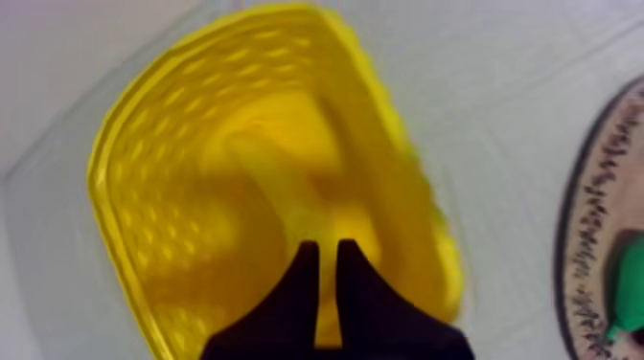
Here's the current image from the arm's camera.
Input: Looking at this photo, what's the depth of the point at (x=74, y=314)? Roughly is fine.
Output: 34 centimeters
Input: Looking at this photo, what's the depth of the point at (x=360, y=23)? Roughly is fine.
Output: 29 centimeters
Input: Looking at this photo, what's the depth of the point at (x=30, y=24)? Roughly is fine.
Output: 24 centimeters
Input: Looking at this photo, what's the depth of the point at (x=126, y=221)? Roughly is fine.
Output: 23 centimeters
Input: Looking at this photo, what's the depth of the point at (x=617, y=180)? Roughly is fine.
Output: 23 centimeters
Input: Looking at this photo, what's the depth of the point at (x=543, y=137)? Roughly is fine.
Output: 26 centimeters
